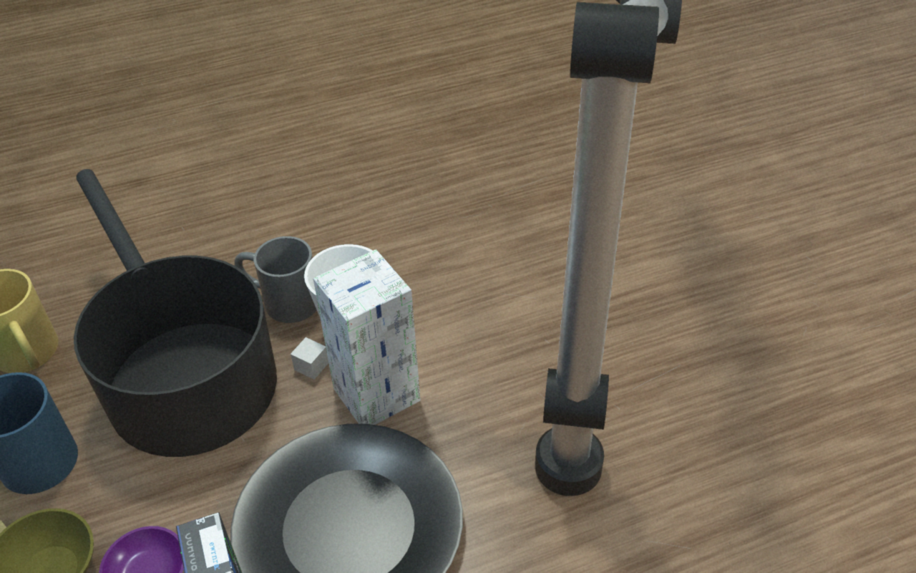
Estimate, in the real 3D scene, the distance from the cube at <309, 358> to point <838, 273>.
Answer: Roughly 67.0 cm in a straight line.
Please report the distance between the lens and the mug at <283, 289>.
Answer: About 114.0 cm from the camera.
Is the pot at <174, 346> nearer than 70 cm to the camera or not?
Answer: no
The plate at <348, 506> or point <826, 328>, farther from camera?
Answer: Point <826, 328> is the farther one.
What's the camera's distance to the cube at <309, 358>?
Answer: Roughly 110.5 cm.
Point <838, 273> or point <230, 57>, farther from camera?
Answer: The farther one is point <230, 57>.
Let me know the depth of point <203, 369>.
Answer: Approximately 113.0 cm.
